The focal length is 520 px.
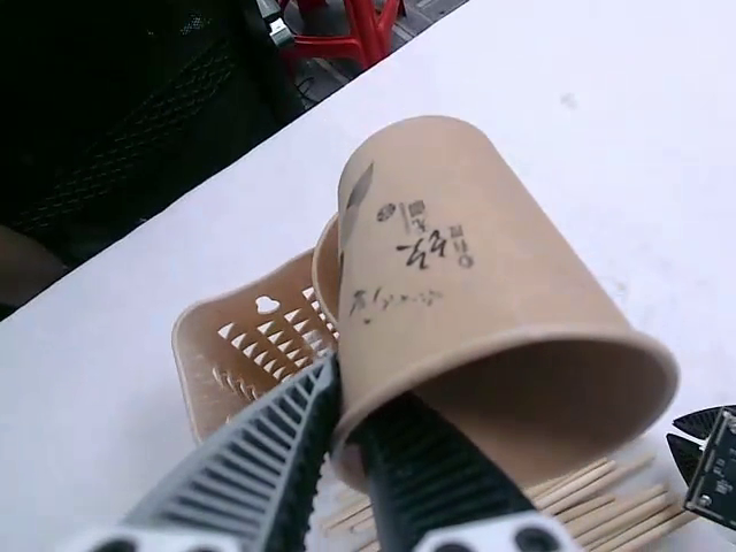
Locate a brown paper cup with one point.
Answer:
(483, 299)

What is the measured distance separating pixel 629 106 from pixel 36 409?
1.754ft

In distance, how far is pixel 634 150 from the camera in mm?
410

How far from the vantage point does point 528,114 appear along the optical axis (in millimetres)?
444

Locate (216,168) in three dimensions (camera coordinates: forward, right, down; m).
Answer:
(0.802, -0.234, -0.167)

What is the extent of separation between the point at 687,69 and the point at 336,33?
125.3cm

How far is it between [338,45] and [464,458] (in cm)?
146.5

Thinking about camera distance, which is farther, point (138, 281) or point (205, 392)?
point (138, 281)

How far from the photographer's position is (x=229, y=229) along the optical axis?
1.480 feet

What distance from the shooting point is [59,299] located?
45.3 cm

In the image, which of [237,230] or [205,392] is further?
[237,230]

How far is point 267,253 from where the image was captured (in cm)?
43.2

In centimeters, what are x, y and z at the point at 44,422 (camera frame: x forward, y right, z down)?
(40.4, -25.1, 11.3)

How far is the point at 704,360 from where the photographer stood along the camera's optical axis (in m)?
0.335

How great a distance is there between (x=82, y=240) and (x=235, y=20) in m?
0.381

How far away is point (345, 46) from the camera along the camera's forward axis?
1404 mm

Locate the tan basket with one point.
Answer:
(236, 351)

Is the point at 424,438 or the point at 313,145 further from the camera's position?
the point at 313,145

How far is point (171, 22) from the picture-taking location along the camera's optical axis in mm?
591
